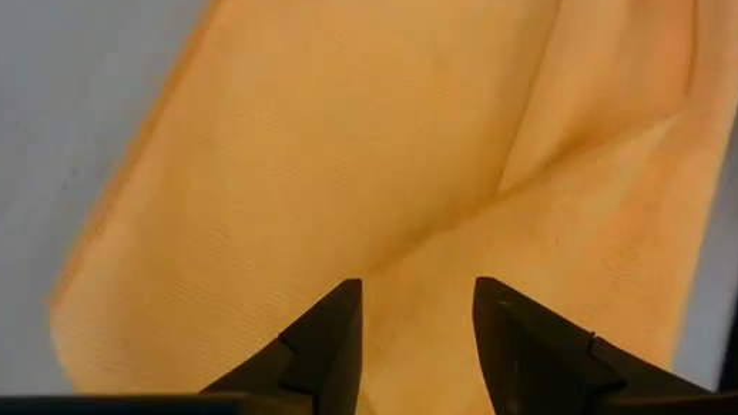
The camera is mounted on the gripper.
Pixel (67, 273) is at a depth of 0.154m.
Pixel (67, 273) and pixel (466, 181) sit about 0.148m from each other.
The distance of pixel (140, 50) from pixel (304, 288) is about 0.110m.
